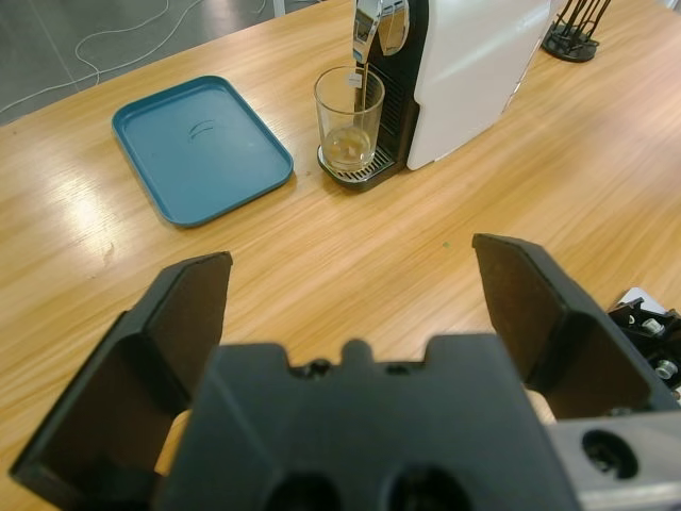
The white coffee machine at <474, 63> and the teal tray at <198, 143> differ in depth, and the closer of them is the white coffee machine.
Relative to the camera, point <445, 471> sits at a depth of 0.04 metres.
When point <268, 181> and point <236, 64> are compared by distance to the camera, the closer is point <268, 181>.
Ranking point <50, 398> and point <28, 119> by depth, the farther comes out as point <28, 119>.
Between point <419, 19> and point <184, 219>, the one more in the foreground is point <419, 19>.
